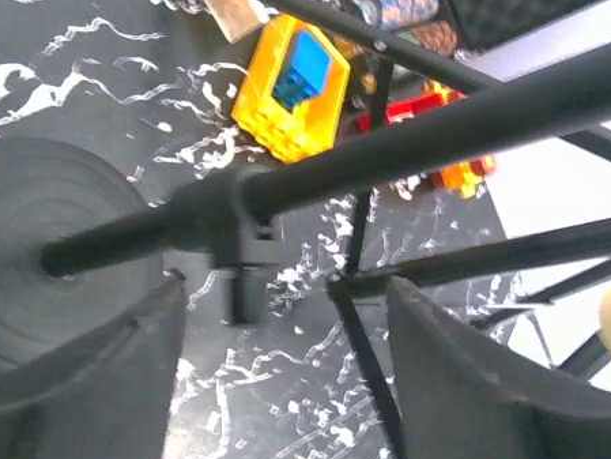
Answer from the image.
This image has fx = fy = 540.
Q: Camera distance of the surface at (310, 12)?
[A] 49.3 centimeters [B] 81.2 centimeters [C] 29.9 centimeters [D] 18.2 centimeters
A: [C] 29.9 centimeters
Q: Would you say the surface at (455, 390) or the surface at (566, 196) is farther from the camera?
[A] the surface at (566, 196) [B] the surface at (455, 390)
A: [A] the surface at (566, 196)
Q: i need the depth for the surface at (230, 333)
[A] 47.4 centimeters [B] 72.0 centimeters [C] 31.3 centimeters [D] 109.3 centimeters
A: [C] 31.3 centimeters
Q: Tell me how far it is between the surface at (297, 373) and the surface at (230, 333).
[A] 3.6 centimeters [B] 2.1 centimeters [C] 6.1 centimeters
A: [C] 6.1 centimeters
Q: Range to the surface at (61, 83)?
[A] 15.8 centimeters [B] 44.5 centimeters [C] 26.5 centimeters
A: [C] 26.5 centimeters
